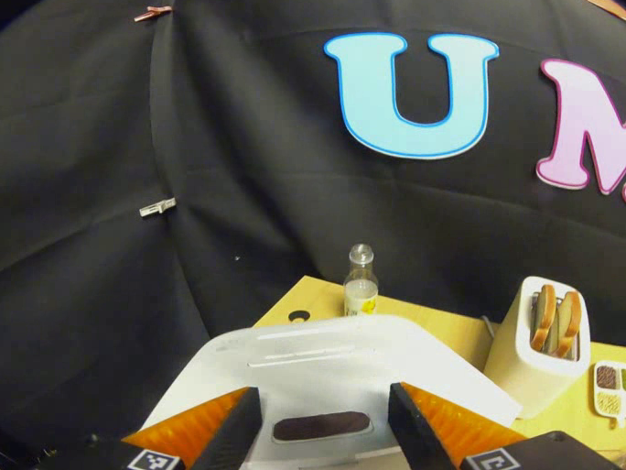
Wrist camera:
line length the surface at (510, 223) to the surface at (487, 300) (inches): 8.0
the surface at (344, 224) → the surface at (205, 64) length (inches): 22.0
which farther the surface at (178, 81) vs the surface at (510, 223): surface at (178, 81)
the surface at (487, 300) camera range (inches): 21.4
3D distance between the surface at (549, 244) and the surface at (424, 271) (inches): 11.1
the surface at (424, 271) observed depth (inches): 23.2
